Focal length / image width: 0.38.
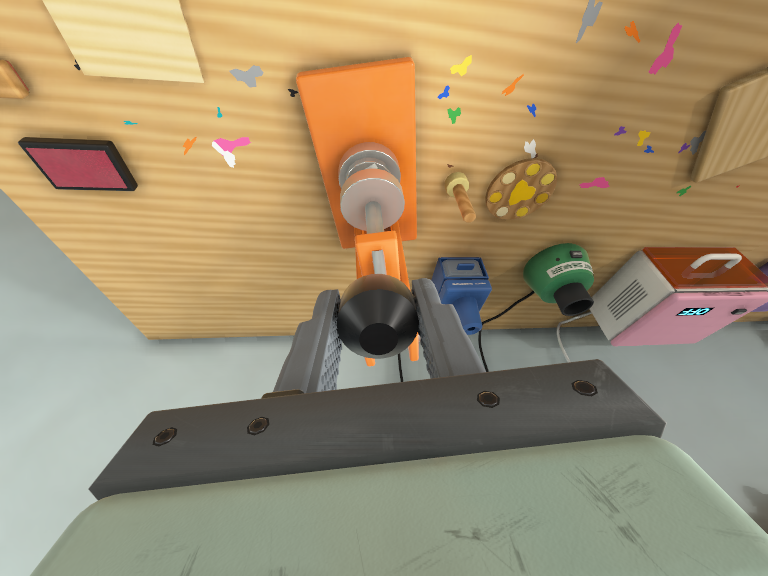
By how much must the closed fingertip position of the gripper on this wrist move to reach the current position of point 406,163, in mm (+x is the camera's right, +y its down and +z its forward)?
(31, -161, 228)

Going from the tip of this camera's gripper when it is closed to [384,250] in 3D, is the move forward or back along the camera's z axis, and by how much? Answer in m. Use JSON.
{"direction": "forward", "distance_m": 0.139}

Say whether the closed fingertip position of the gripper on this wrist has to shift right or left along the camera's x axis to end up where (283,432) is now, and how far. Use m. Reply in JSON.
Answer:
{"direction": "left", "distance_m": 0.018}

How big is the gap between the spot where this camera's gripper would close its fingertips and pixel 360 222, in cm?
21.9

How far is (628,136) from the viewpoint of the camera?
411 mm

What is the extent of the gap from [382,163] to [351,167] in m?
0.036

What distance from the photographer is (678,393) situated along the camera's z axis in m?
0.722

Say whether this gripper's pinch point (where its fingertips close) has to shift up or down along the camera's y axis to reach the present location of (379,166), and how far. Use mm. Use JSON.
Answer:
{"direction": "up", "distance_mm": 145}

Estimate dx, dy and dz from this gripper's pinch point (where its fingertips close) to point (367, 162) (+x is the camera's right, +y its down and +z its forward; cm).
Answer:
(-1.5, -14.7, 18.9)

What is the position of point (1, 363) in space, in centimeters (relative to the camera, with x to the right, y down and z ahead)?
(-76.3, 15.1, 62.9)

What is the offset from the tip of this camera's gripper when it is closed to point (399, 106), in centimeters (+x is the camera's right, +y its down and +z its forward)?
(2.0, -20.2, 17.5)

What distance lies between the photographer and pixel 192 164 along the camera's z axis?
0.389m

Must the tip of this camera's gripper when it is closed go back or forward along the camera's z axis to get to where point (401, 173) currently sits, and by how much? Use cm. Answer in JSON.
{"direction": "forward", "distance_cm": 23.8}

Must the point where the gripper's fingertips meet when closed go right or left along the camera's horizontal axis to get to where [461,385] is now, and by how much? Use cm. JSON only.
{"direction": "right", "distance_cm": 2.1}

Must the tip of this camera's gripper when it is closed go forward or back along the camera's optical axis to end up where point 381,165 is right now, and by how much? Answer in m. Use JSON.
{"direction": "forward", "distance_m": 0.194}

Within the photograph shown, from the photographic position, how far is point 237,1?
278mm

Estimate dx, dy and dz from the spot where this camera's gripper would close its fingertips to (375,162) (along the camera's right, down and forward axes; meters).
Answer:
(-0.006, -0.148, 0.191)

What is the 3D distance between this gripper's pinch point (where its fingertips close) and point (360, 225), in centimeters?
22.1
